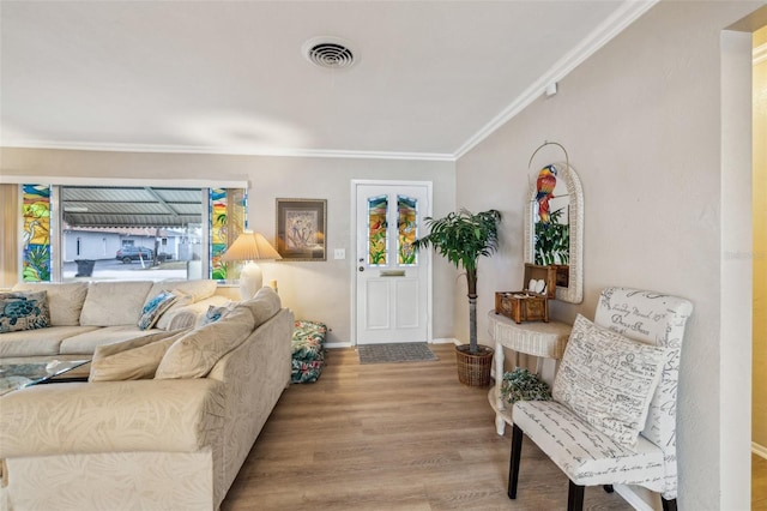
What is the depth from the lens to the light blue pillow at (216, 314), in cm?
224.3
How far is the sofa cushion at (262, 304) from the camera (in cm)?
220.4
